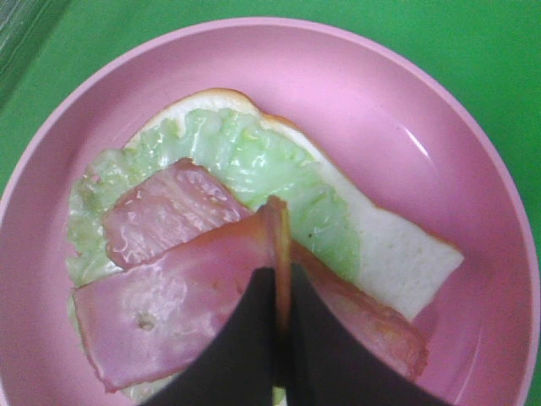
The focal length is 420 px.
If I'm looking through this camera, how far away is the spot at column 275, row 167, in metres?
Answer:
Roughly 0.167 metres
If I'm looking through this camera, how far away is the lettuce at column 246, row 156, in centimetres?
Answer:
Roughly 16.8 centimetres
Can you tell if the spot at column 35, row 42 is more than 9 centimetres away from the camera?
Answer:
Yep
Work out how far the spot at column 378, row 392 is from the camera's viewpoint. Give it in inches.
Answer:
Roughly 2.4 inches
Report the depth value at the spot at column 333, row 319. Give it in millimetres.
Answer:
Roughly 88 millimetres
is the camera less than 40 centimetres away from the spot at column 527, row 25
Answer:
Yep
